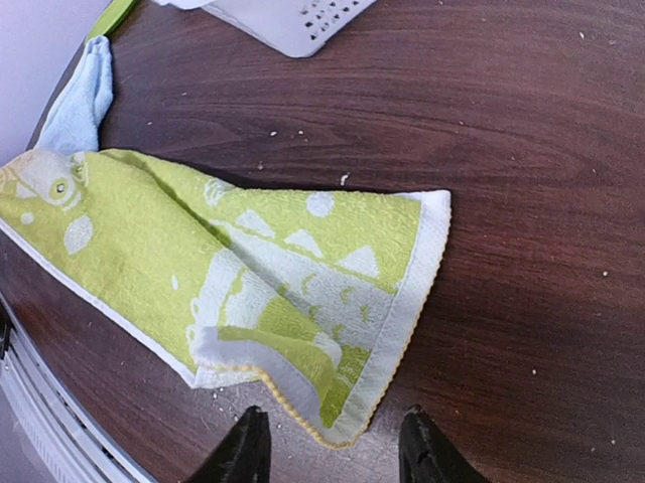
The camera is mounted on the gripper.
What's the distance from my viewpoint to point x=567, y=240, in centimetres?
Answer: about 14.0 centimeters
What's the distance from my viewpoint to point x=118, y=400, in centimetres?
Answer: about 22.3 centimeters
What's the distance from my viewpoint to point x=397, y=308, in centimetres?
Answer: about 16.3 centimeters
